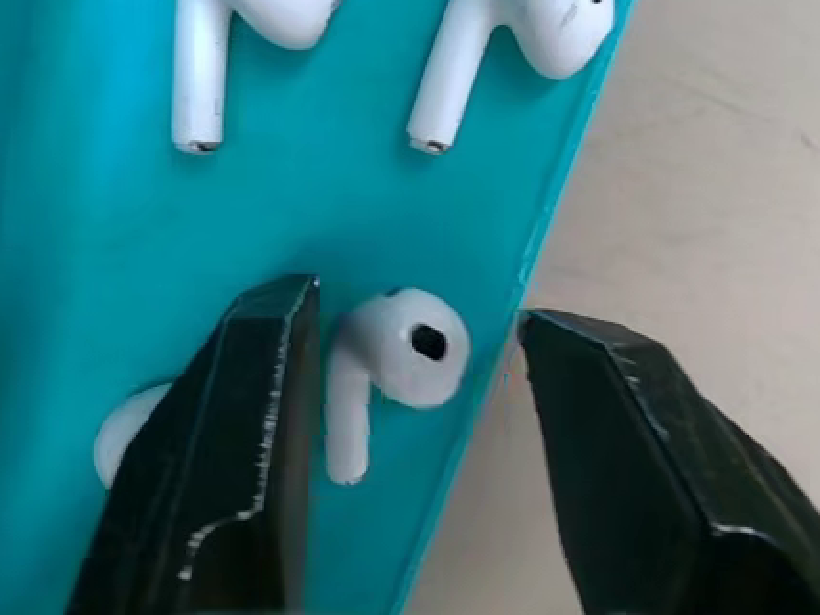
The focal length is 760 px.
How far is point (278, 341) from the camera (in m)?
0.083
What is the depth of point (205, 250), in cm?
10.2
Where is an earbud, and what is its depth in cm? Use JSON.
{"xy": [387, 366], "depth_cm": 9.9}
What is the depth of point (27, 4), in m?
0.086
